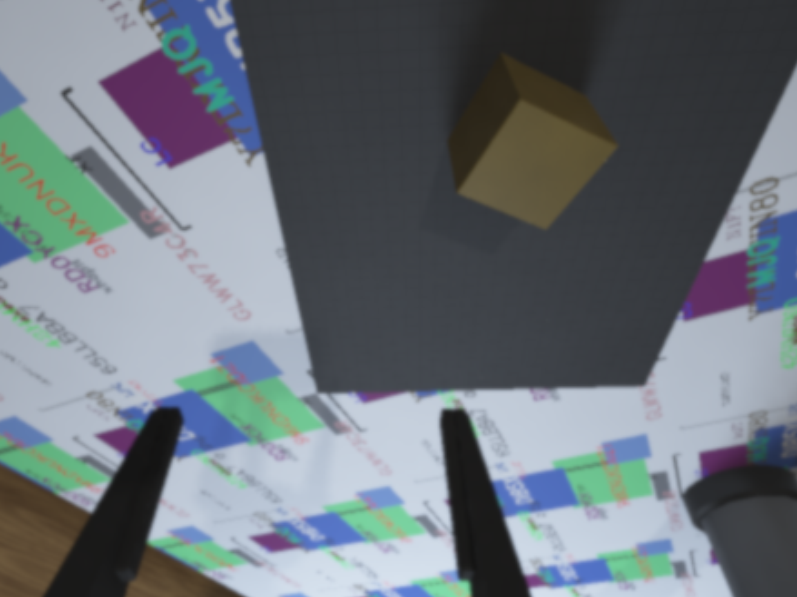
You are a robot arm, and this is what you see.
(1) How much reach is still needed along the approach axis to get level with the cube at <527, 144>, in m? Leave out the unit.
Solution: 0.113
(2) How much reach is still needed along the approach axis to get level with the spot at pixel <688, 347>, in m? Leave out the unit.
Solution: 0.162
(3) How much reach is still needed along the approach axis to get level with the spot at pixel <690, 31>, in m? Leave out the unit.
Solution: 0.153
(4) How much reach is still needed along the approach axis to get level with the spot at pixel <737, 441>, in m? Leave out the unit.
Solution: 0.164
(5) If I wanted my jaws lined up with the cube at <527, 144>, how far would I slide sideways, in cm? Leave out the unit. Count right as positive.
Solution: 6.9
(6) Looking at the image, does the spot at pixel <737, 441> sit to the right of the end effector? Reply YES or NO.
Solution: YES.
